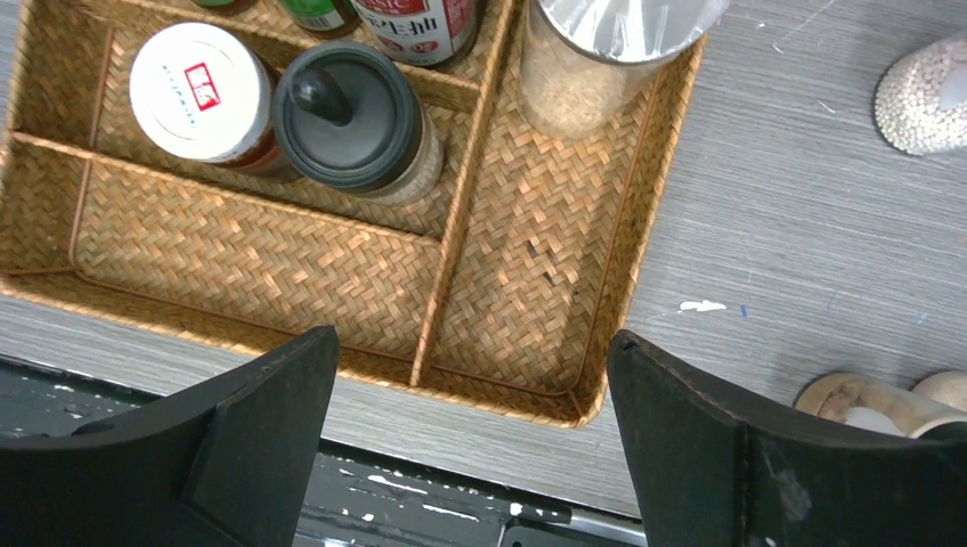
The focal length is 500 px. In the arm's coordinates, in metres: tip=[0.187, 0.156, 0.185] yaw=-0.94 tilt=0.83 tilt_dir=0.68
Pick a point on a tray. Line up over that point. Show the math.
Tray: pixel (471, 284)
Spot straight below the gripper: (486, 294)
Offset right in the picture ~ -0.010 m
Offset up in the picture ~ 0.007 m
Picture right, in the arm's axes = (cos(yaw), sin(yaw)) = (cos(-0.94), sin(-0.94)) = (0.590, -0.808)
Picture up, in the arm's axes = (-sin(yaw), cos(yaw)) = (0.808, 0.590)
Move = offset right * picture right + offset up * picture up = -0.010 * (0.590, -0.808) + 0.007 * (0.808, 0.590) = (0.000, 0.012) m
Target = tip + move = (0.187, 0.156) + (0.000, 0.012) = (0.187, 0.168) m
Length of the move = sqrt(0.000**2 + 0.012**2) = 0.012 m
Lined up before the move (within 0.02 m)? 0.012 < 0.02, so yes
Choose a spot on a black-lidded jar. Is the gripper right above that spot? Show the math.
Black-lidded jar: pixel (357, 136)
Spot straight below the gripper: (486, 294)
Offset right in the picture ~ -0.050 m
Offset up in the picture ~ 0.075 m
Picture right, in the arm's axes = (cos(yaw), sin(yaw)) = (cos(-0.94), sin(-0.94)) = (0.590, -0.808)
Picture up, in the arm's axes = (-sin(yaw), cos(yaw)) = (0.808, 0.590)
Move = offset right * picture right + offset up * picture up = -0.050 * (0.590, -0.808) + 0.075 * (0.808, 0.590) = (0.031, 0.085) m
Target = tip + move = (0.187, 0.156) + (0.031, 0.085) = (0.218, 0.241) m
Length of the move = sqrt(0.031**2 + 0.085**2) = 0.090 m
Lined up (within 0.02 m)? 0.090 >= 0.02, so no
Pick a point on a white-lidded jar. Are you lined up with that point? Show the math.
White-lidded jar: pixel (203, 82)
Spot straight below the gripper: (486, 294)
Offset right in the picture ~ -0.125 m
Offset up in the picture ~ 0.104 m
Picture right, in the arm's axes = (cos(yaw), sin(yaw)) = (cos(-0.94), sin(-0.94)) = (0.590, -0.808)
Picture up, in the arm's axes = (-sin(yaw), cos(yaw)) = (0.808, 0.590)
Move = offset right * picture right + offset up * picture up = -0.125 * (0.590, -0.808) + 0.104 * (0.808, 0.590) = (0.010, 0.162) m
Target = tip + move = (0.187, 0.156) + (0.010, 0.162) = (0.197, 0.318) m
Length of the move = sqrt(0.010**2 + 0.162**2) = 0.162 m
Lined up (within 0.02 m)? 0.162 >= 0.02, so no
